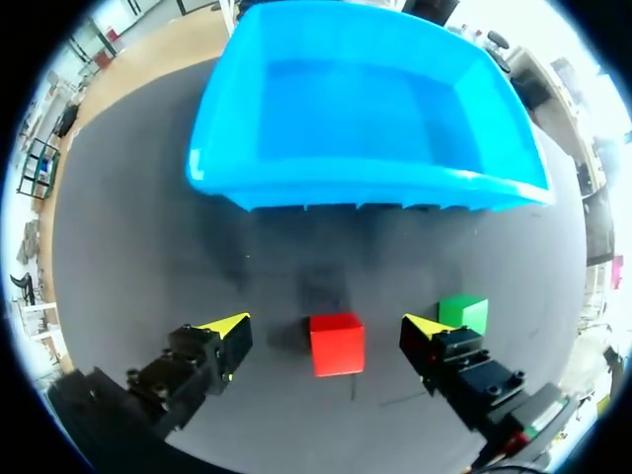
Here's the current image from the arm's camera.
What is the true 3D distance from the spot at 390,414 to the red cube at 337,343?
Answer: 11.1 cm
I need to know which is nearer the camera, the blue plastic box at 365,118 or the green cube at 463,312.
Answer: the green cube
Depth reading at the red cube at 337,343?
Answer: 10.3 cm
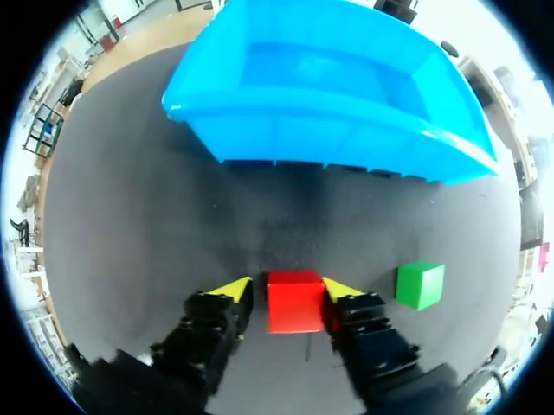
What is the true 3D distance from the red cube at 295,301 to the blue plastic box at 328,105?
Answer: 8.7 cm
I need to know which is nearer the camera, the green cube at 419,284 or the blue plastic box at 328,105.
Answer: the blue plastic box
Depth reading at the spot at 293,322?
Answer: 8.2 cm
